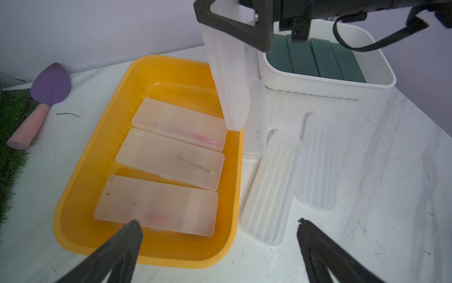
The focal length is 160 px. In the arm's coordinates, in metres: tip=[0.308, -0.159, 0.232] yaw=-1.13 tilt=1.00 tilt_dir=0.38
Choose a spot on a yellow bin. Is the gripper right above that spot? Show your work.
Yellow bin: at (175, 81)
Going straight down, the gripper lands at: (211, 235)
Error right in the picture ≈ -0.102 m
Error up in the picture ≈ 0.313 m
Picture right, in the arm's axes = (cos(yaw), sin(yaw)) = (cos(-1.13), sin(-1.13)) = (0.427, -0.904)
Picture up, in the arm's axes = (-sin(yaw), cos(yaw)) = (0.904, 0.427)
Move = error right × picture right + error up × picture up = -0.102 × (0.427, -0.904) + 0.313 × (0.904, 0.427) = (0.239, 0.226) m
New position = tip + move = (0.308, -0.159) + (0.239, 0.226) = (0.547, 0.067) m
Distance to move = √(0.239² + 0.226²) = 0.329 m
Lined up (within 0.02 m)? 0.329 ≥ 0.02, so no
